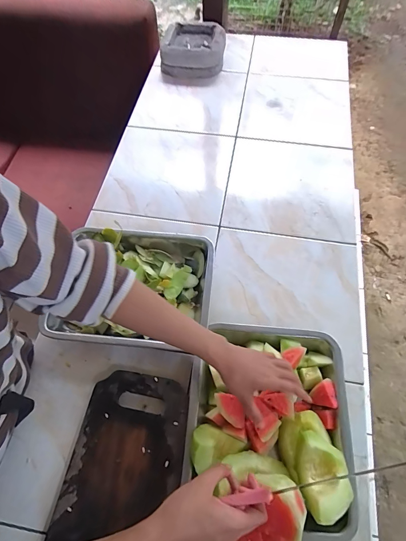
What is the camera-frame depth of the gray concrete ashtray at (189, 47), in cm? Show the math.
Opposite edges: (160, 50), (224, 50)
Actual size across the line of sight ≈ 19.7 cm
Apparent size = 224 - 160 = 64 px
Focal length ≈ 320 px
Distance from the camera = focal length * actual size / apparent size = 320 * 19.7 / 64 = 98.5 cm
